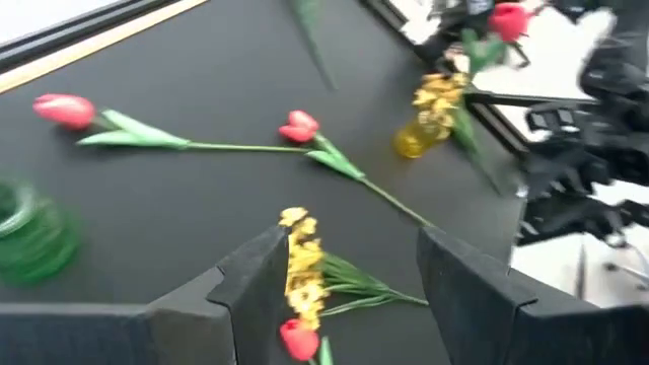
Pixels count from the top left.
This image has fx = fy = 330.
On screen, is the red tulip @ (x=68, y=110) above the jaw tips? Yes.
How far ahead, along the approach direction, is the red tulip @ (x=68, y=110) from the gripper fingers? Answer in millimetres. 266 millimetres.
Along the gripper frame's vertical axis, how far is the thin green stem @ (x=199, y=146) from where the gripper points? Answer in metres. Down by 0.045 metres.
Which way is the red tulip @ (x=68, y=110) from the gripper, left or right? Left.
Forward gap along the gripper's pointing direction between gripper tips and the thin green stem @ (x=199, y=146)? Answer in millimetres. 332 millimetres.
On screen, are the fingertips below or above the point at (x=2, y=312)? Above.
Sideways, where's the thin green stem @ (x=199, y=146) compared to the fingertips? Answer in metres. Left by 0.181 metres.
